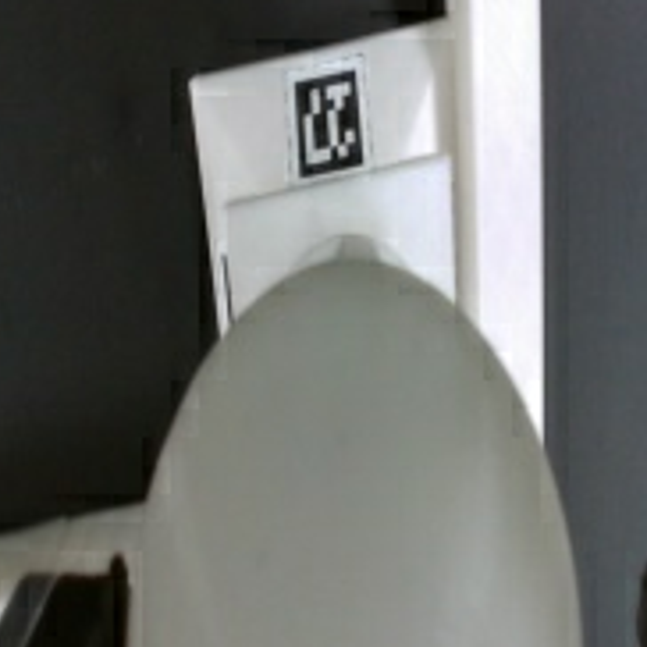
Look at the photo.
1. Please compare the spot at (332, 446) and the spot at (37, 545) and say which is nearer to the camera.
Looks like the spot at (332, 446).
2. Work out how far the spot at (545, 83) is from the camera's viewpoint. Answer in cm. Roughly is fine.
Estimated at 19 cm.
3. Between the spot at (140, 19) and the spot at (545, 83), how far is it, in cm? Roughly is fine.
About 14 cm.
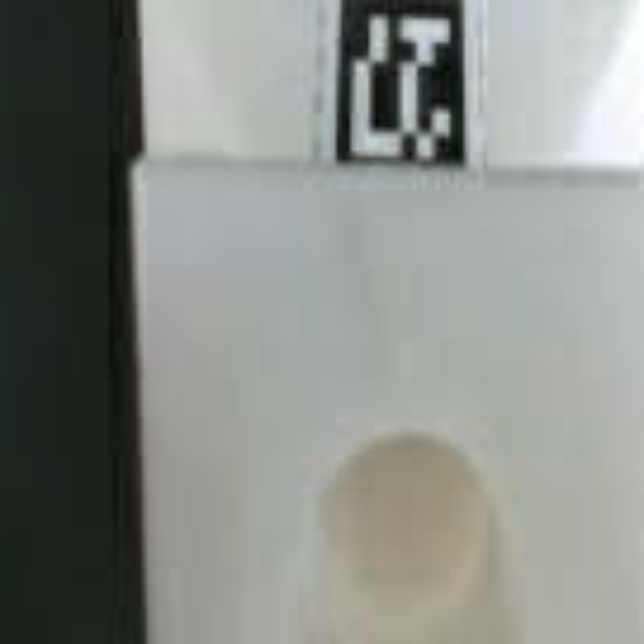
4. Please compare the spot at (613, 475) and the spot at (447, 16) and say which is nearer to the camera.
Looks like the spot at (613, 475).
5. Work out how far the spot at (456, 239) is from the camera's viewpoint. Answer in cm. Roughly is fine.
Estimated at 8 cm.
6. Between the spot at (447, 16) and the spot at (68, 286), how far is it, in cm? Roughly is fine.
About 8 cm.
